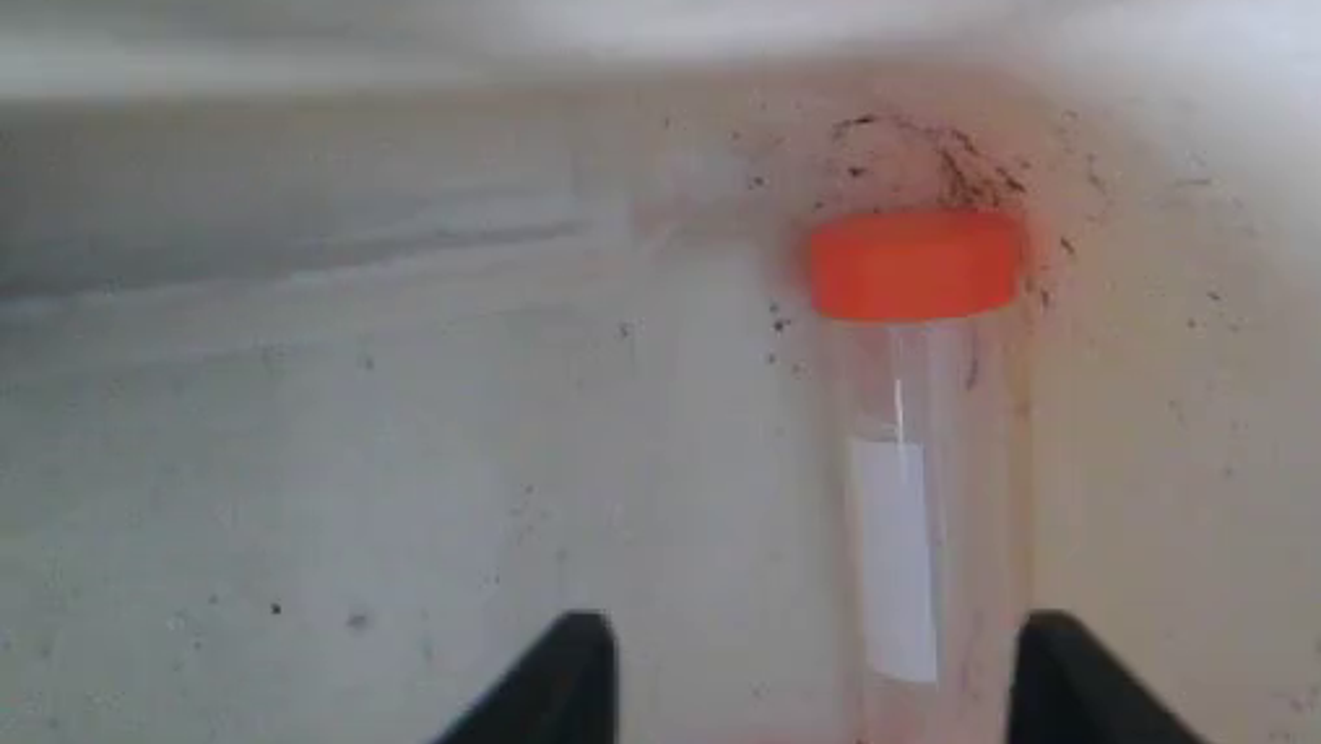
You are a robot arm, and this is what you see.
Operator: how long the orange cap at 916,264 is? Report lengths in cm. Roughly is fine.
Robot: 3 centimeters
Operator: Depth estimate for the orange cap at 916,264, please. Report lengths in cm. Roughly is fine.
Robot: 20 centimeters
